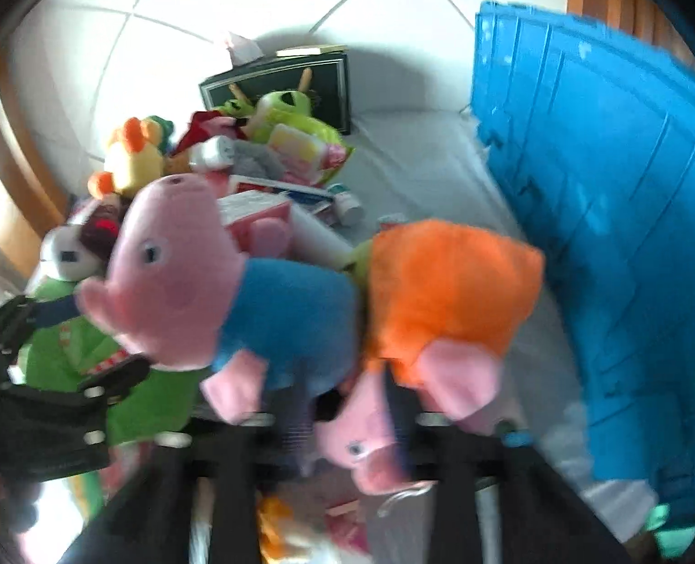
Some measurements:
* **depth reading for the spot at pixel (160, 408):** 6.4 inches.
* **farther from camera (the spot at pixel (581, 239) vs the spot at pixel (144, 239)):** The spot at pixel (581, 239).
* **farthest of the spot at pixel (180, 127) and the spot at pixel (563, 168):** The spot at pixel (180, 127).
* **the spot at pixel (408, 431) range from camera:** 3.0 inches.
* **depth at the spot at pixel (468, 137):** 20.1 inches.
